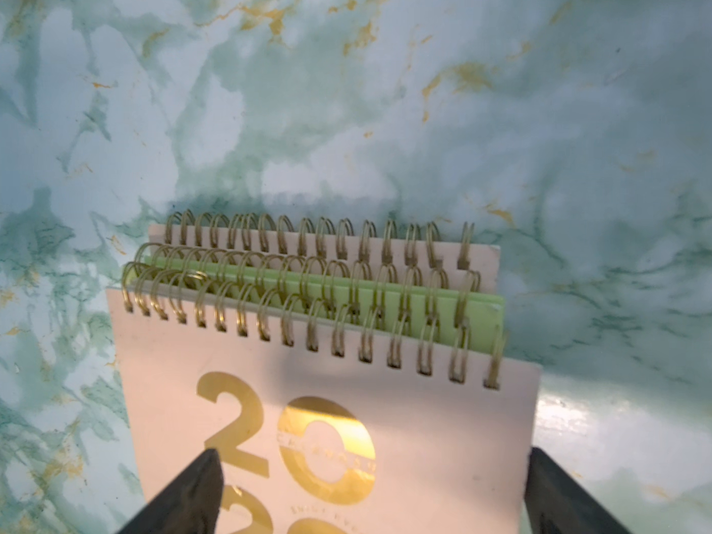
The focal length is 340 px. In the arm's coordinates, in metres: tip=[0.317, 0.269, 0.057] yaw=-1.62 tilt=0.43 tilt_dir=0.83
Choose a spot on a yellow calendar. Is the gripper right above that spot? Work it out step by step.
Yellow calendar: pixel (383, 299)
Spot straight below the gripper: (373, 450)
Offset right in the picture ≈ -0.001 m
Offset up in the picture ≈ 0.041 m
Picture right, in the arm's axes = (cos(yaw), sin(yaw)) = (cos(-1.62), sin(-1.62)) = (-0.049, -0.999)
Picture up, in the arm's axes = (-sin(yaw), cos(yaw)) = (0.999, -0.049)
Move = offset right · picture right + offset up · picture up = -0.001 · (-0.049, -0.999) + 0.041 · (0.999, -0.049) = (0.041, -0.001) m
Target = tip + move = (0.317, 0.269) + (0.041, -0.001) = (0.358, 0.268) m
Length of the move = √(0.041² + (-0.001)²) = 0.041 m
Lined up (within 0.02 m)? 0.041 ≥ 0.02, so no
